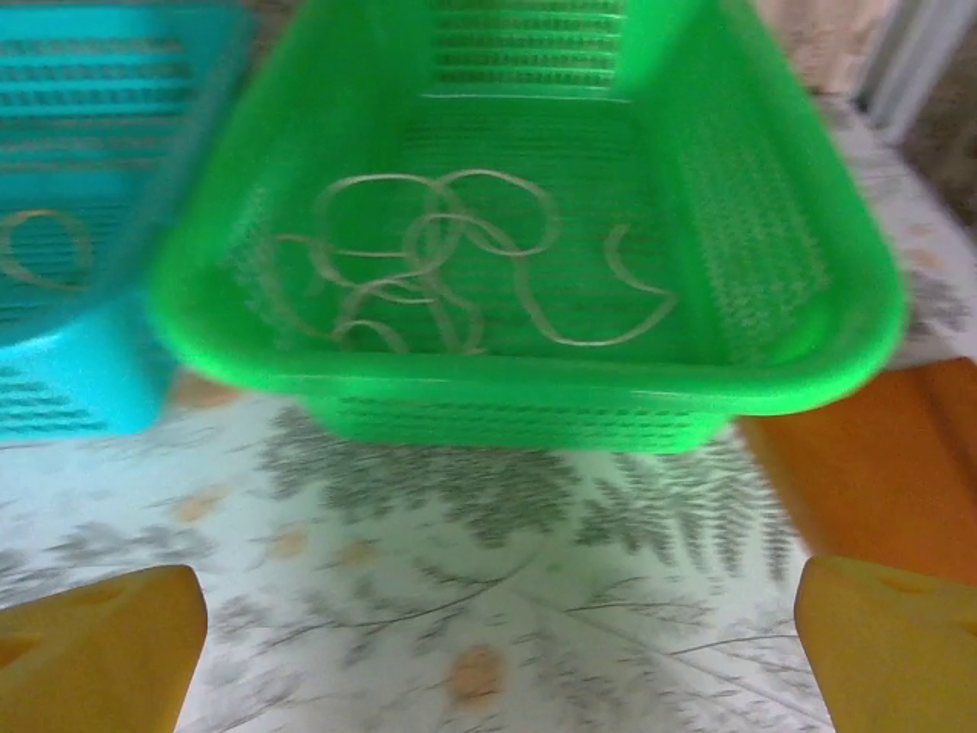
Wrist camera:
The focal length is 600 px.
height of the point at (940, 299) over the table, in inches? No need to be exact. about 0 inches
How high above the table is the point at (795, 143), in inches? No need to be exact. about 4 inches
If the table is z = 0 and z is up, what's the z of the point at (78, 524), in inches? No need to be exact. about 0 inches
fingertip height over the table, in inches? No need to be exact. about 6 inches
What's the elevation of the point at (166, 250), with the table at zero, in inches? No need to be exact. about 4 inches
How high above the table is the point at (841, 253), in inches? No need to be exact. about 4 inches
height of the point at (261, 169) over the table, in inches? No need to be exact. about 3 inches
